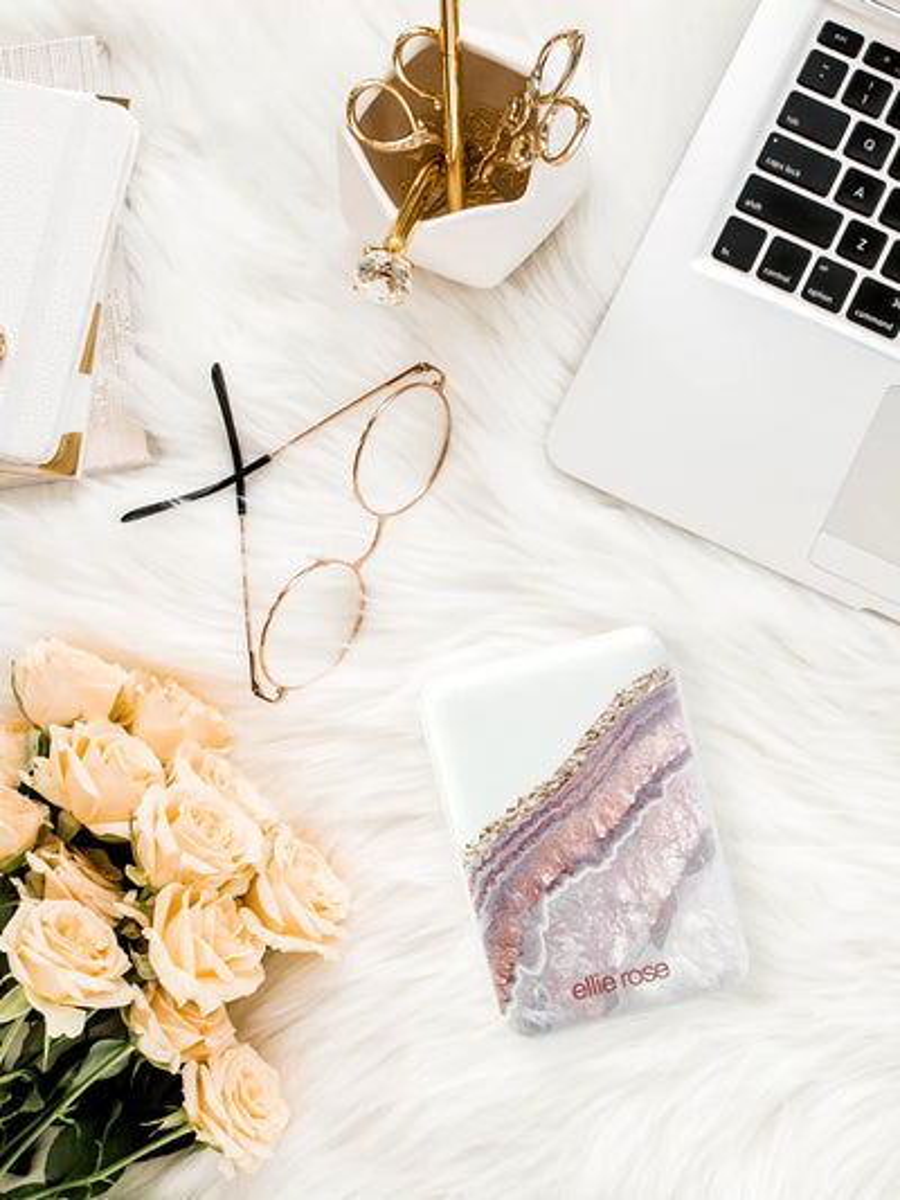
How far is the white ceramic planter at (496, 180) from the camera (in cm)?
43.8
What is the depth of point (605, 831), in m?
0.508
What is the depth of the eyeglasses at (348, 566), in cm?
53.0
